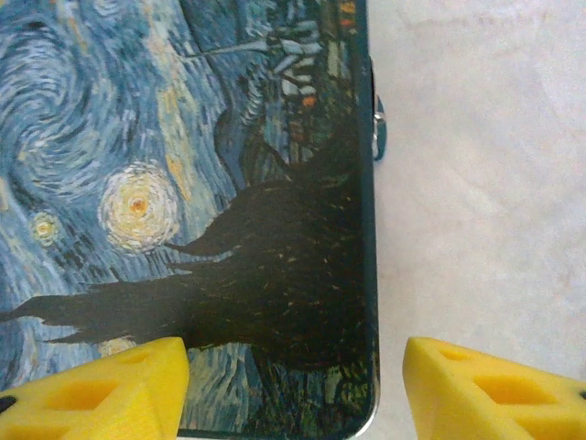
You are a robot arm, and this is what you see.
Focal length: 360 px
Q: Depth of pixel <537, 166> from the viewer (centimeters)? Round it. Number only.
A: 15
Q: Does the gap between the lens and pixel <98, 118> exceed 4 centimeters? Answer yes or no.
A: Yes
Q: What's the additional depth of pixel <36, 272> compared with pixel <83, 412> (centimeters)? Round it. Number only.
A: 4
Q: Camera distance of pixel <134, 252> (centimeters)? Round it. Number only.
A: 9
Q: How far is pixel <477, 335> from where the picture was taken (centimeters)? Round it. Number only.
A: 15
Q: Give me the direct distance from pixel <134, 252> to pixel <477, 335>. Use centimeters. Round it. Number only.
A: 14
Q: Based on this photo, what's the distance between pixel <383, 310> and pixel <36, 272> (centimeters)? Round it. Number only.
A: 13
Q: Find the distance between pixel <383, 310> and the camera. Use centimeters. Round it. Number only.
A: 16
